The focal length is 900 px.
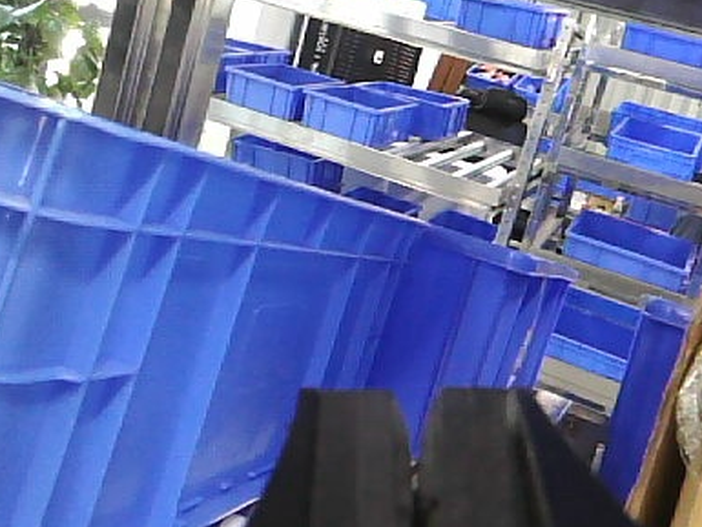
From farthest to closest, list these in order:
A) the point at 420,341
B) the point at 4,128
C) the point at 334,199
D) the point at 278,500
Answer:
the point at 420,341, the point at 334,199, the point at 4,128, the point at 278,500

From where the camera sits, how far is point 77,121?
0.830ft

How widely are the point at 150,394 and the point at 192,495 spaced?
0.283 feet

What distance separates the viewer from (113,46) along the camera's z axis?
92.0 cm

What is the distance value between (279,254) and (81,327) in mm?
130

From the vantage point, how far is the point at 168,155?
290 mm

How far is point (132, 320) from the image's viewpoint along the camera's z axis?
316 millimetres

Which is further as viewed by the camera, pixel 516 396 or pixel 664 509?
pixel 664 509

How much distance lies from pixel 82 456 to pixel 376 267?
257 mm

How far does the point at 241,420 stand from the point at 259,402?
0.051 feet

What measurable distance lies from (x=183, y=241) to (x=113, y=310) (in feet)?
0.114

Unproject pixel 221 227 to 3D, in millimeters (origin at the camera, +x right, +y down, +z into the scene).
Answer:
(-50, -14, 349)

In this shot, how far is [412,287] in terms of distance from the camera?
635 millimetres

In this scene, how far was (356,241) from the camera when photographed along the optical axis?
0.495 meters

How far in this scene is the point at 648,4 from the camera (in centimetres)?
88.2

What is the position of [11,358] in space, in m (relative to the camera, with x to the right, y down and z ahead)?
(-0.098, 0.027, 0.272)

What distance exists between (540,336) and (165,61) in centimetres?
47.8

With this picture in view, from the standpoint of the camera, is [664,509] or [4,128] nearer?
[4,128]

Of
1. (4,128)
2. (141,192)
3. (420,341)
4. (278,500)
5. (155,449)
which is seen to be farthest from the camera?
(420,341)

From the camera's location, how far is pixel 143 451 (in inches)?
14.11

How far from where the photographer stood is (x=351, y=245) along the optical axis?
1.605 ft

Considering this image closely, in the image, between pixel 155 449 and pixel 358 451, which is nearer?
pixel 358 451

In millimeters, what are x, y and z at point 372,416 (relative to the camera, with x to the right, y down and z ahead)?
(3, 18, 106)
